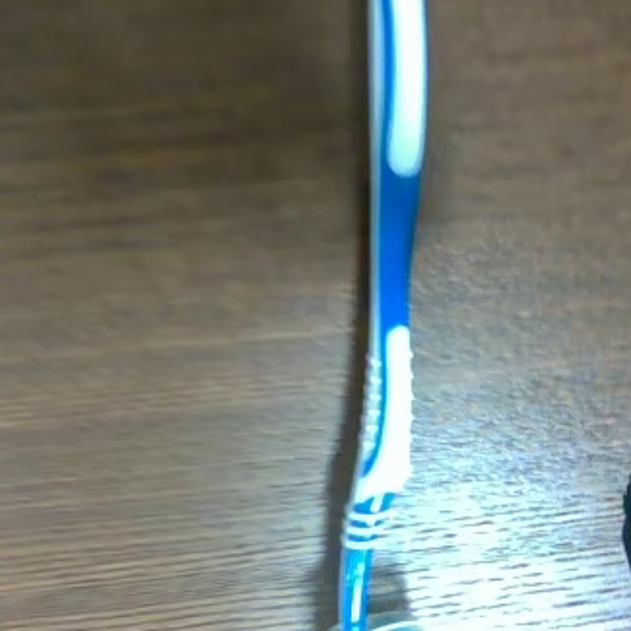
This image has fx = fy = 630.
Does reaching the toothbrush mean moving the hand left or right?
Right
By how much should the gripper move forward to bring its tips level with the toothbrush? Roughly is fine. Spell it out.
Six centimetres
